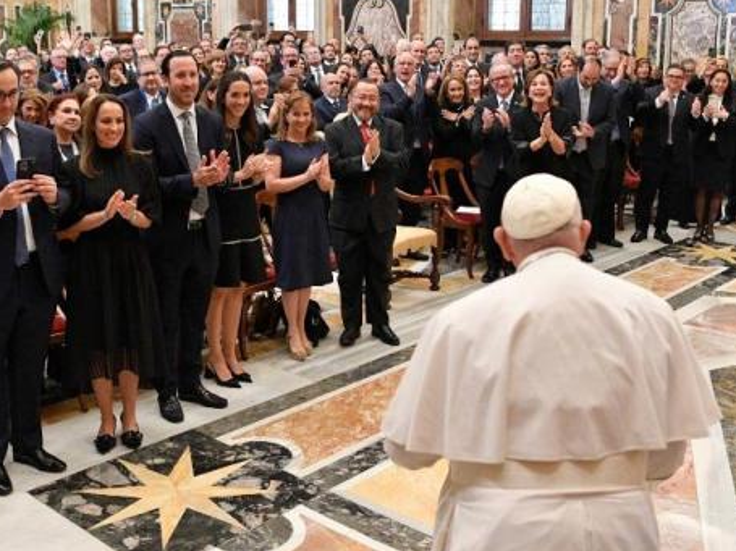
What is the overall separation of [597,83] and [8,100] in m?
5.43

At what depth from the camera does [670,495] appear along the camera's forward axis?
436cm

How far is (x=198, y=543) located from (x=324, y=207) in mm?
2460

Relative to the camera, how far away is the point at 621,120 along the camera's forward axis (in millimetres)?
8953

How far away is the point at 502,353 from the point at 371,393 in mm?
3353

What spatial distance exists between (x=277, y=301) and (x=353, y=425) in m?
1.54

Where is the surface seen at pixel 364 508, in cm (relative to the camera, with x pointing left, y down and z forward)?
(2, 92, 413)

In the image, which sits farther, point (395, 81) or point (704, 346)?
point (395, 81)

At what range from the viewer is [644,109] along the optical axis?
29.8ft

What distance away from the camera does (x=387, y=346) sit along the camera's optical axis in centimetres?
618

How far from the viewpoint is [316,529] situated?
12.9ft

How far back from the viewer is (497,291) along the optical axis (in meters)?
2.15

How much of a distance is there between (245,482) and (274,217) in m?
1.93

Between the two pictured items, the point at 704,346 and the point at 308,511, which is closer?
the point at 308,511

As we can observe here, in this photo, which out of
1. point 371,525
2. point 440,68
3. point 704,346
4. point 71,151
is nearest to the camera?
point 371,525

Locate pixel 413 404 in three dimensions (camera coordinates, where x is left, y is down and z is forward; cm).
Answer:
(-9, 27, 217)

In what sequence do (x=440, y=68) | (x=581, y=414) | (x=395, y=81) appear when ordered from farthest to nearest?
(x=440, y=68)
(x=395, y=81)
(x=581, y=414)

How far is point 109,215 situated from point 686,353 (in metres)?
2.67

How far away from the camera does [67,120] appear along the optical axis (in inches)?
203

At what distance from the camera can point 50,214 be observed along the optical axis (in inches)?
162

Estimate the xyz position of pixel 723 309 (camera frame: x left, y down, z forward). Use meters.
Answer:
(-2.36, 0.22, 7.11)

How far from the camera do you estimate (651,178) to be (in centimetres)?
924

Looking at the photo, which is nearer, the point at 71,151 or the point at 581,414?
the point at 581,414
